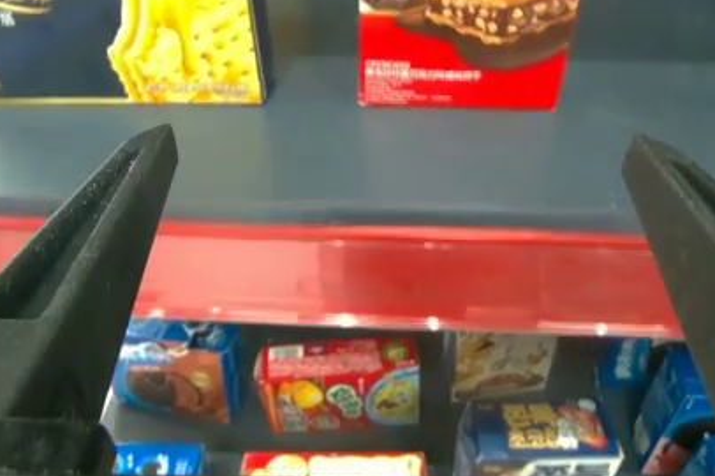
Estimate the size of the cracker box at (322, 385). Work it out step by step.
Real size ≈ 15.5 cm
Endpoints: (258, 391), (418, 378)
Size in the image = √((418 - 258)² + (391 - 378)²) = 161 px
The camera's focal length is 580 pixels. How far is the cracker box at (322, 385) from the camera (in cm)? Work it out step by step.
Distance from the camera = focal length · real size / size in the image = 580 · 15.5 / 161 = 55.8 cm
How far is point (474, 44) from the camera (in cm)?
26.2
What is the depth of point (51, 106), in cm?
30.2
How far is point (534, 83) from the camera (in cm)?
27.6
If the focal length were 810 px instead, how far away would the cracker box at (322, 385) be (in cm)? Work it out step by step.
Distance from the camera = focal length · real size / size in the image = 810 · 15.5 / 161 = 78.0 cm
